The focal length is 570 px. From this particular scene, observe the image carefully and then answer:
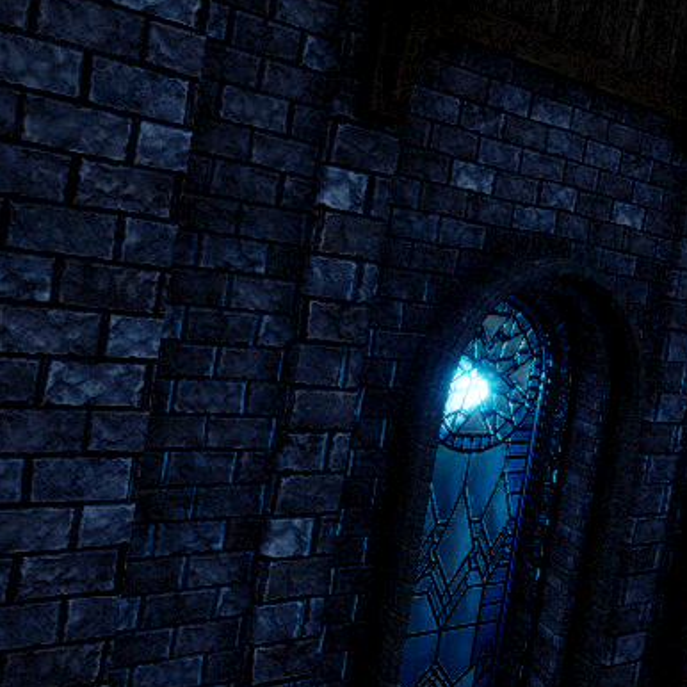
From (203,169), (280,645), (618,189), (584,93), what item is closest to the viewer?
(203,169)

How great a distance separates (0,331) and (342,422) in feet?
5.97

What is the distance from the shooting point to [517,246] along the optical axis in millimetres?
3699

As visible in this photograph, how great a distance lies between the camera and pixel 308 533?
3.38 m

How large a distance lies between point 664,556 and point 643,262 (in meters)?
2.51

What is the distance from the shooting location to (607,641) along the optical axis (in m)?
4.83

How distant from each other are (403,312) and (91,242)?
6.06 feet

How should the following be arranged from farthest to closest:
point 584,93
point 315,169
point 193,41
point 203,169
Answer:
point 584,93
point 315,169
point 203,169
point 193,41

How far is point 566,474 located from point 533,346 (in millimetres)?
982

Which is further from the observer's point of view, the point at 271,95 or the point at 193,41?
the point at 271,95

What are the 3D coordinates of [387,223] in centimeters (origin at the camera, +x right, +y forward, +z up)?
(26, 325, 71)

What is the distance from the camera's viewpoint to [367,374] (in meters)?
3.41

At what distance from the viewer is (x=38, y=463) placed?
2265mm

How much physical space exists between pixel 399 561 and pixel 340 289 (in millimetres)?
1632

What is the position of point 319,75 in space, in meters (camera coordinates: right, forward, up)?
(-0.13, 2.88, 1.44)

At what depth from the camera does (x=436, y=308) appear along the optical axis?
139 inches

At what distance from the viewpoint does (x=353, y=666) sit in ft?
12.5

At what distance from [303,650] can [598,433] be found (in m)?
2.49

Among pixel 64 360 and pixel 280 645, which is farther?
pixel 280 645

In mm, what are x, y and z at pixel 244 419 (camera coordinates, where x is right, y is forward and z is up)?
(-528, 3136, -384)

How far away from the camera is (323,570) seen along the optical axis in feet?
11.4

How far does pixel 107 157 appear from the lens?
2.11 m

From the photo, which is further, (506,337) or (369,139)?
(506,337)
